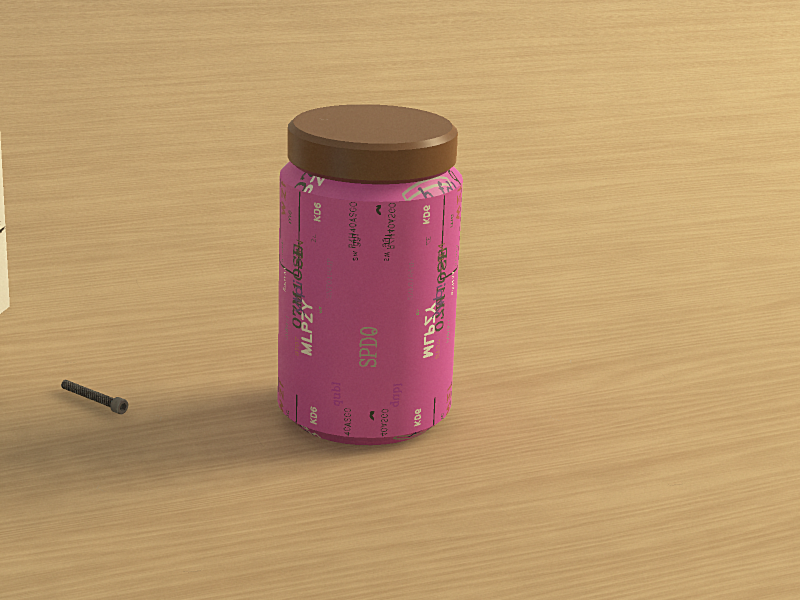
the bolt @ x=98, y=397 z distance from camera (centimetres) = 62
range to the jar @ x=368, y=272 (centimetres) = 57
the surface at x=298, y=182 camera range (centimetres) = 57
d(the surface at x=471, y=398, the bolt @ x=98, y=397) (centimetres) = 15
